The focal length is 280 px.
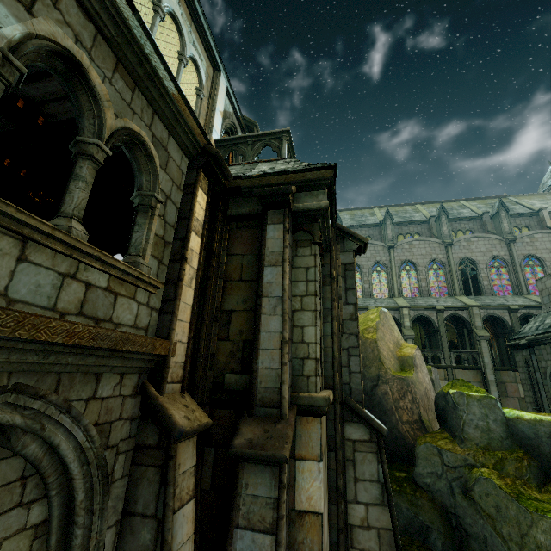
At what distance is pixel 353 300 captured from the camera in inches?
257

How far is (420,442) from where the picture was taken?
690 cm

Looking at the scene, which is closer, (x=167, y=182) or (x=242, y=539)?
(x=242, y=539)

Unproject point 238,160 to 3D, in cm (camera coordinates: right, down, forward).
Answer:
(-140, -440, 1054)

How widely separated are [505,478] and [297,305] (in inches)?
209

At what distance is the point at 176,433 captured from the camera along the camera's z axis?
3.22 m

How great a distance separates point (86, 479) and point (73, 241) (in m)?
2.44

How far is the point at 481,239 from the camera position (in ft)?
100

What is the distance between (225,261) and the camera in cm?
557

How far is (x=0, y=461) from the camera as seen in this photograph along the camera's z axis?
7.54ft

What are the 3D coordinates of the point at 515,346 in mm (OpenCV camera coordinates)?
(14238, 4218, 16359)

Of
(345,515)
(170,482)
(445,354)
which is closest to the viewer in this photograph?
(170,482)

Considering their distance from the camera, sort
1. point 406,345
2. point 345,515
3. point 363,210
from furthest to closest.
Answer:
1. point 363,210
2. point 406,345
3. point 345,515

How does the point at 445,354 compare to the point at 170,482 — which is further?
the point at 445,354

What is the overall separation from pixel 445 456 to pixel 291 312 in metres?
5.14

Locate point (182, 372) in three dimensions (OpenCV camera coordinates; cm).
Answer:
(-138, 143, 407)

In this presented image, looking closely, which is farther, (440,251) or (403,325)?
(440,251)

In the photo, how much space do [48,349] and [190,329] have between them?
6.95 feet

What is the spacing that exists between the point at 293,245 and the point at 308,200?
0.97 meters

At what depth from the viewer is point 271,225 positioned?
17.4 ft

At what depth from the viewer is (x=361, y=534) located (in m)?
5.05

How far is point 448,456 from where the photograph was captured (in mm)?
6207

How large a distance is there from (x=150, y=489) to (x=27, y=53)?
4.52 meters
